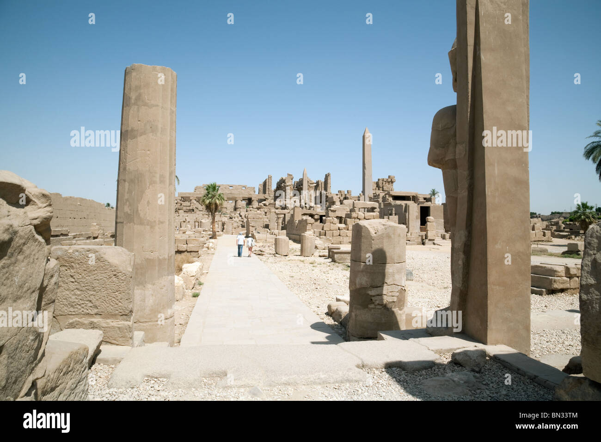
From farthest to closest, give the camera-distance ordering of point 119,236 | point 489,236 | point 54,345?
point 119,236, point 489,236, point 54,345

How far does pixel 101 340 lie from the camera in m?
3.72

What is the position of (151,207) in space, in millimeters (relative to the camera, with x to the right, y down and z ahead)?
(-2475, -219, 5887)

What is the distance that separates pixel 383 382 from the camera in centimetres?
325

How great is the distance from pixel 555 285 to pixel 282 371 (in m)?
8.87

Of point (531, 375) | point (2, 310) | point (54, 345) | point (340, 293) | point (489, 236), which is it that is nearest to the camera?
point (2, 310)

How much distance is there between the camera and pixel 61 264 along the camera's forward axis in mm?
3787

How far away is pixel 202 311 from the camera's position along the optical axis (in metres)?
7.93

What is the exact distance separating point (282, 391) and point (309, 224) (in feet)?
72.6

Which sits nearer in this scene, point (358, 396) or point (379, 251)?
point (358, 396)

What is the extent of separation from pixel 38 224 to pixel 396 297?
222 inches

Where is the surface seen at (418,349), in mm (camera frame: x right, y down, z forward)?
(1281, 1402, 3850)

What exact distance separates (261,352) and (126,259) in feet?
6.17

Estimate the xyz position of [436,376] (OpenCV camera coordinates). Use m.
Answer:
(1.30, 1.49, 3.39)

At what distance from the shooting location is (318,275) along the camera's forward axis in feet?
45.6

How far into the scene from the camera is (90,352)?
3201mm

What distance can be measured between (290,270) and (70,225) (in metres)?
9.69

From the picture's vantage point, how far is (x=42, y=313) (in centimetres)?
214

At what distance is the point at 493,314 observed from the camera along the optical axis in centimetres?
389

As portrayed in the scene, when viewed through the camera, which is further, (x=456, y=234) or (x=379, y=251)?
(x=379, y=251)

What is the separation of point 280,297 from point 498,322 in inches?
257

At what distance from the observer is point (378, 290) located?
6.30m
